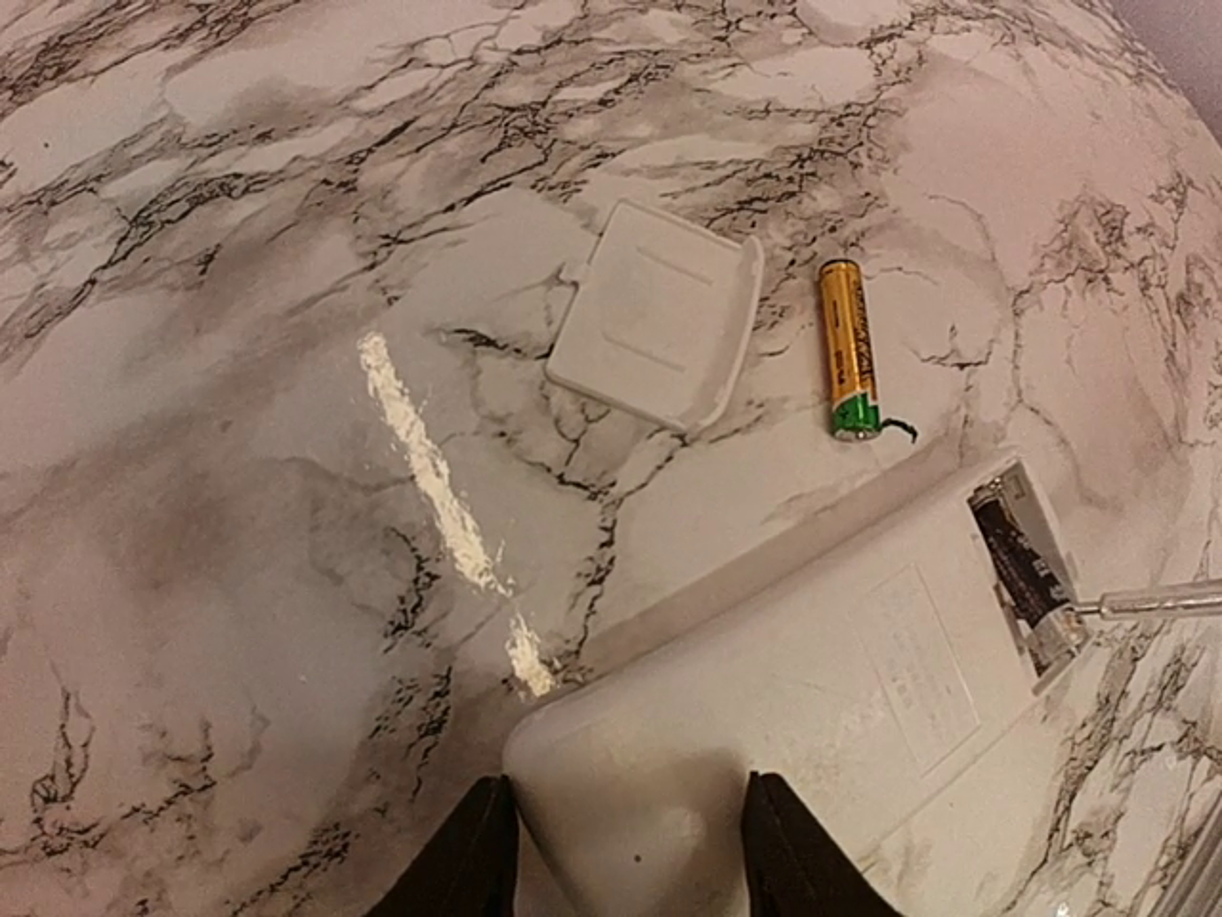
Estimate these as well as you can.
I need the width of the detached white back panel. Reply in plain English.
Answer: That'd be about 1.5 inches.
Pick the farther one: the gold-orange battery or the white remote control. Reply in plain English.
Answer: That's the gold-orange battery.
